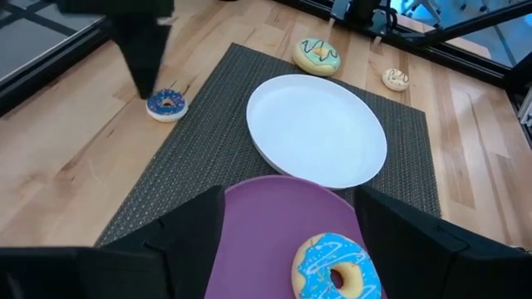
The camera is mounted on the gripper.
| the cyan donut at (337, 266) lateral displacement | Right 5.2 centimetres. |
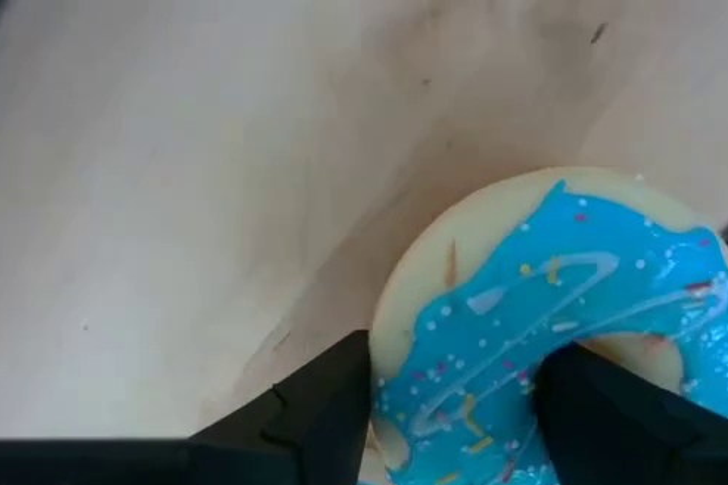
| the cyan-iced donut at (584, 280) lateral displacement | Right 2.0 centimetres. |
